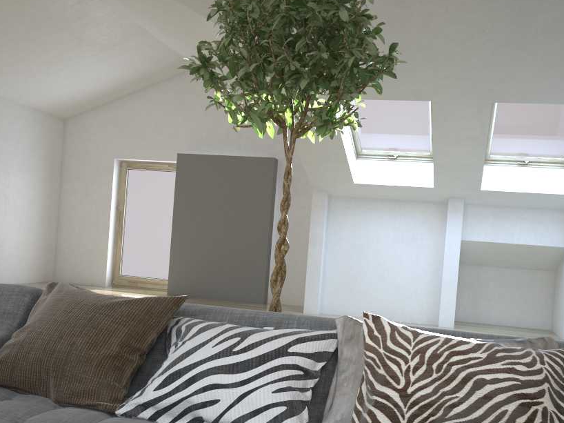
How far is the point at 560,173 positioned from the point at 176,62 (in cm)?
594

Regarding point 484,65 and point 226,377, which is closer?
point 226,377

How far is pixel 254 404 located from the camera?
5.05 ft

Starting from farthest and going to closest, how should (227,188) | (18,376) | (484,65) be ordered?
1. (227,188)
2. (484,65)
3. (18,376)

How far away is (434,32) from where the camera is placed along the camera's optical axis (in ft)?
17.6

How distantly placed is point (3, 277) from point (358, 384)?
30.1 ft

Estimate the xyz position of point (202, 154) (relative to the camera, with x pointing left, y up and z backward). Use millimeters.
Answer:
(1234, 873, -9782)

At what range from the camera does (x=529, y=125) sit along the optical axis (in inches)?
272

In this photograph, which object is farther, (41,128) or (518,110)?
(41,128)

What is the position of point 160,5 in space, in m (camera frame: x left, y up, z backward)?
(1.17, 2.00, -6.28)

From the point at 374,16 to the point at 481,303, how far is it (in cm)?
693

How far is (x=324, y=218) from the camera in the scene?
8.44m

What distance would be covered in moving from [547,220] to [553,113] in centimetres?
171

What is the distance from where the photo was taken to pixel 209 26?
6.09 m

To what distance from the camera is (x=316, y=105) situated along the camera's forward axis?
262 centimetres

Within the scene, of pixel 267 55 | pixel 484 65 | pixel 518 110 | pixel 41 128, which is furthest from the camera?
pixel 41 128

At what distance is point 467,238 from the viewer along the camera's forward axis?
803 centimetres

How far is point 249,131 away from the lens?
9.93m

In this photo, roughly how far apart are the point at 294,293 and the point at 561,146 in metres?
4.44

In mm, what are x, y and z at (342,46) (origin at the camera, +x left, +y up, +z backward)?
(-232, 624, -2374)

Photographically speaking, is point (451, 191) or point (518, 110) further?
point (451, 191)

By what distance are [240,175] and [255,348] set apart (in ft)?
26.2

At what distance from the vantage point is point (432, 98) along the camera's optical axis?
6.18 meters
